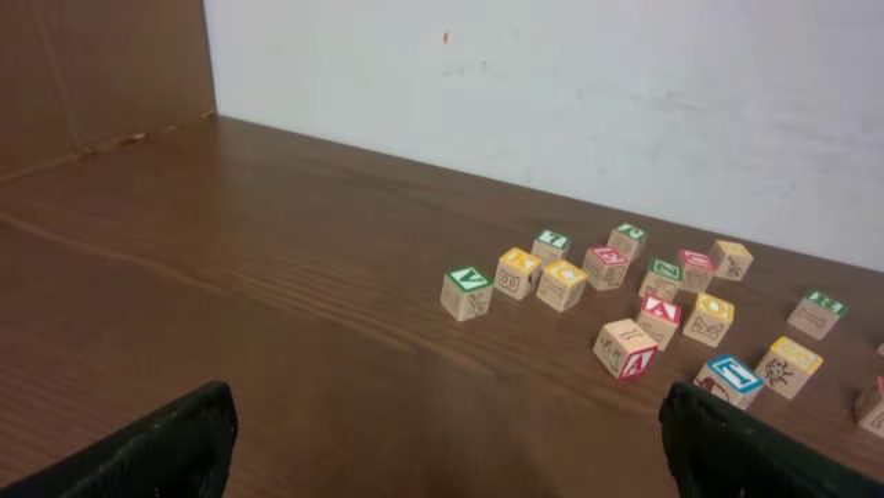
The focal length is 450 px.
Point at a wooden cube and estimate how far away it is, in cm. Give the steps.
Location: (625, 347)
Opposite edges: (603, 327), (645, 369)
Span in pixels = sqrt((645 - 603)^2 + (369 - 327)^2) = 59 px
Physical span: about 4.5 cm
Distance from the camera = focal length * physical span / span in pixels = 450 * 4.5 / 59 = 34.3 cm
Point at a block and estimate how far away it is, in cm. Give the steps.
Location: (710, 320)
Opposite edges: (701, 340), (719, 298)
Span in pixels = sqrt((719 - 701)^2 + (340 - 298)^2) = 46 px
Physical span: about 3.9 cm
Distance from the camera = focal length * physical span / span in pixels = 450 * 3.9 / 46 = 38.2 cm
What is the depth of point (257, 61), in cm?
63.9
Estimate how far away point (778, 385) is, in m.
0.343
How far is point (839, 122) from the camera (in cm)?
48.8
